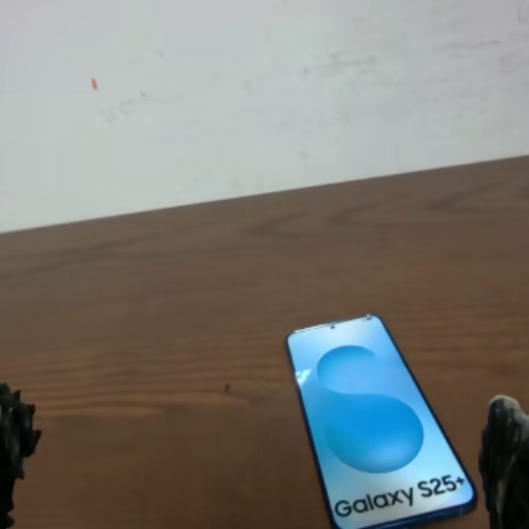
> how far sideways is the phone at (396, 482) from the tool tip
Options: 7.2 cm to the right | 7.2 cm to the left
7.2 cm to the right
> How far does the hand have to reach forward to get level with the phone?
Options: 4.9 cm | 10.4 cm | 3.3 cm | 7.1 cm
10.4 cm
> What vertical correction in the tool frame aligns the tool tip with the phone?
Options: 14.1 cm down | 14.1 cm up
14.1 cm down
